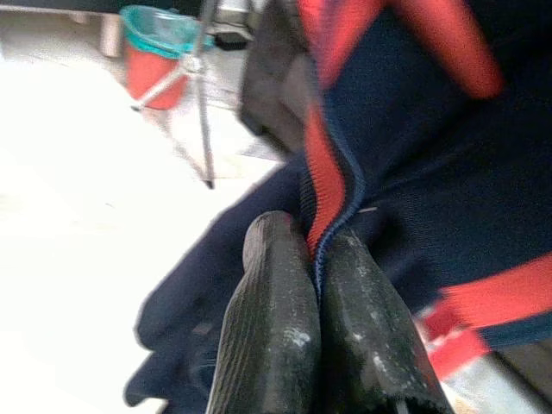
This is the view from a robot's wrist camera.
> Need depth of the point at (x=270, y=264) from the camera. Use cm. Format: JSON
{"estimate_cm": 6.4}
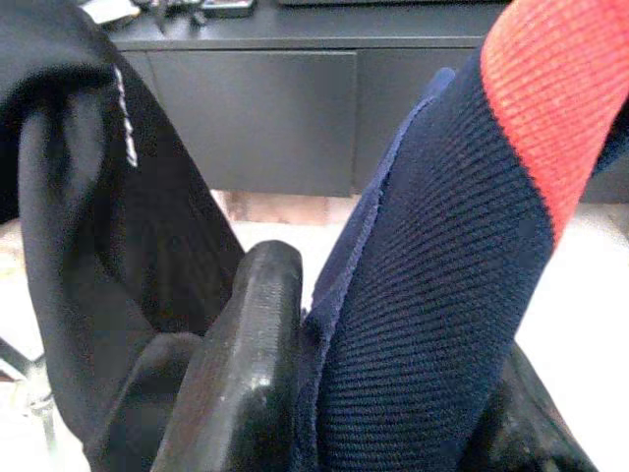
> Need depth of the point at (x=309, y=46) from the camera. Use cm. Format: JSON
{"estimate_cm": 66.2}
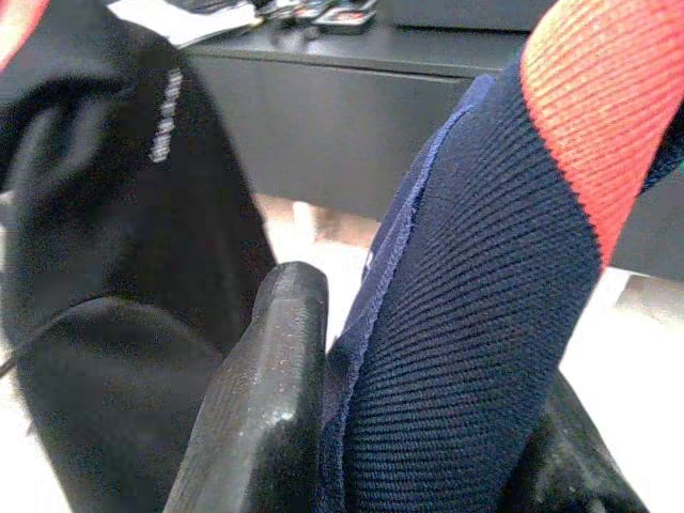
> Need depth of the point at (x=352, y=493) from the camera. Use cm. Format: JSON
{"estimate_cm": 6.4}
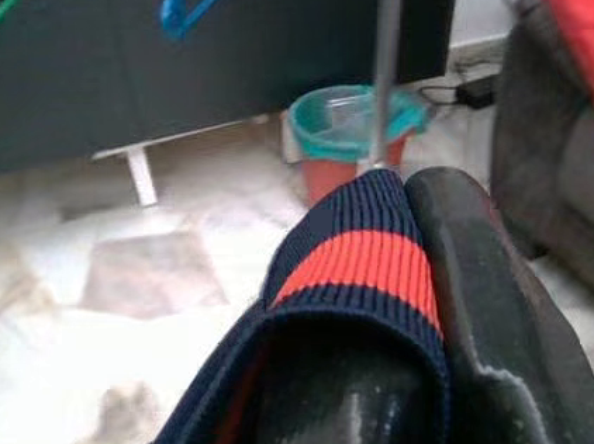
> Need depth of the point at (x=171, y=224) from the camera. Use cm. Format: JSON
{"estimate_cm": 135.0}
